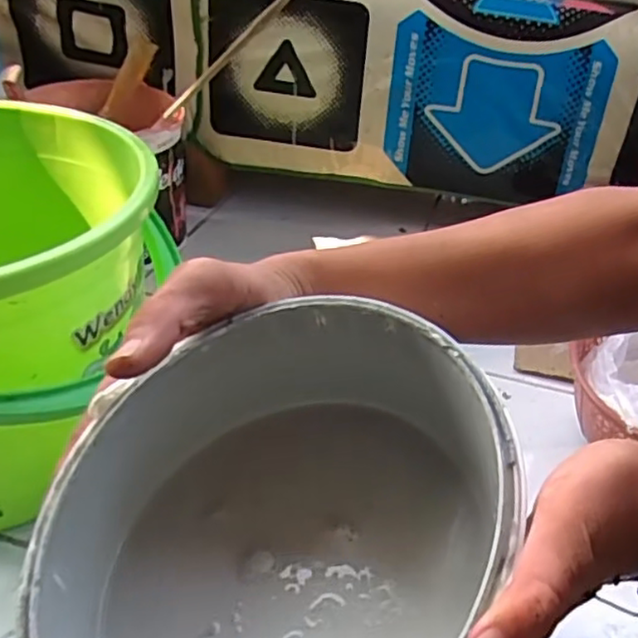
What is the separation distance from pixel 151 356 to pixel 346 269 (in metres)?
0.117

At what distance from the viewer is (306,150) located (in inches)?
33.98

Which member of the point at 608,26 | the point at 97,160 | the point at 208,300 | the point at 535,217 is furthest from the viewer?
the point at 608,26

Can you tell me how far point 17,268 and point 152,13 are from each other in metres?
0.517

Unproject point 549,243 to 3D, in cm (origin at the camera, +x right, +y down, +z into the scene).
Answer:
(12.4, -4.0, 32.9)

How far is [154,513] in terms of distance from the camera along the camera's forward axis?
0.339 meters

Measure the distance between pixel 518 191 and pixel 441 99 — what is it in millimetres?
173

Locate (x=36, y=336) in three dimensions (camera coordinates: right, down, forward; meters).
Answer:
(-0.179, 0.007, 0.464)

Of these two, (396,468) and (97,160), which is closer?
(396,468)

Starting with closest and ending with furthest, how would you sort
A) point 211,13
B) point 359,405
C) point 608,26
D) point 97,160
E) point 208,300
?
point 208,300
point 359,405
point 97,160
point 608,26
point 211,13

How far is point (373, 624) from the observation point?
29.7 centimetres

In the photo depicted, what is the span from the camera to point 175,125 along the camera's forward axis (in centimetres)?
76.3

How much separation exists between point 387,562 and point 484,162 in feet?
2.070

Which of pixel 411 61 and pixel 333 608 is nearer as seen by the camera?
pixel 333 608

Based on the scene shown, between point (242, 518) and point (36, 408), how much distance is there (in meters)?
0.193

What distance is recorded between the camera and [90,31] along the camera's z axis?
32.32 inches

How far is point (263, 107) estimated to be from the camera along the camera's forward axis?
0.844m

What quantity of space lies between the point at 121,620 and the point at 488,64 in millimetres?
679

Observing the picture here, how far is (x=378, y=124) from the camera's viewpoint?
82.7cm

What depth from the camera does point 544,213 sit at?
335 millimetres

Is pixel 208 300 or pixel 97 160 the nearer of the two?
pixel 208 300

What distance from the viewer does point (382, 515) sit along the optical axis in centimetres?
33.6

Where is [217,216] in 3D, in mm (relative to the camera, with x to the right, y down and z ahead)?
(-139, -151, 946)
